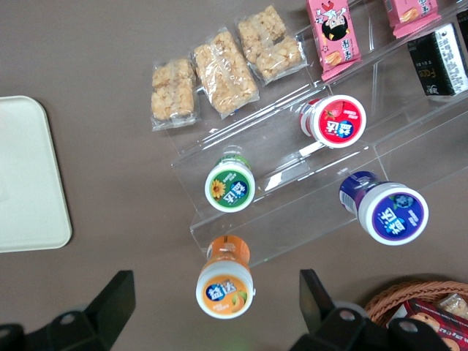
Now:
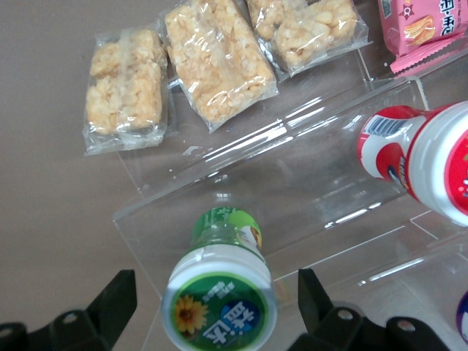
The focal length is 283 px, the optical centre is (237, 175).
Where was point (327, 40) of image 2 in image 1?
[285, 64]
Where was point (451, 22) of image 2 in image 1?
[349, 54]
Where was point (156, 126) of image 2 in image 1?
[192, 114]
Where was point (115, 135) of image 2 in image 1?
[169, 119]
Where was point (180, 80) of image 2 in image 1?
[203, 87]
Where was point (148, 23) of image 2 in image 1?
[184, 54]
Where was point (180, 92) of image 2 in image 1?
[203, 94]
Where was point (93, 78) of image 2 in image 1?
[155, 88]
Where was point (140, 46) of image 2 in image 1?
[180, 69]
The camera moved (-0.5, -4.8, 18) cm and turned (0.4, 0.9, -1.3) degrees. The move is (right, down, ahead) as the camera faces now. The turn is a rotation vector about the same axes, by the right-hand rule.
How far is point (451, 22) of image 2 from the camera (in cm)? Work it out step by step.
In image 1: (349, 54)
Lens distortion: small
Without the rotation = (349, 54) rotated by (-0.4, -0.9, 1.3) degrees = (346, 60)
Parallax in x = 346 − 451 = -105 px
Pixels from centre = 346 − 237 = 109 px
Depth = (focal length × move right − pixels from centre × move ahead) / parallax = (283 × (-0.5) − 109 × 18) / (-105) = (-141.5 − 1962) / (-105) = -2103.5 / (-105) = 20.0 cm
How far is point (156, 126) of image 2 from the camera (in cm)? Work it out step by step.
In image 1: (192, 114)
Lens distortion: small
Without the rotation = (192, 114) rotated by (-0.4, -0.9, 1.3) degrees = (189, 115)
Parallax in x = 189 − 156 = 33 px
Pixels from centre = 189 − 237 = -48 px
Depth = (focal length × move right − pixels from centre × move ahead) / parallax = (283 × (-0.5) − (-48) × 18) / 33 = (-141.5 − (-864)) / 33 = 722.5 / 33 = 21.9 cm
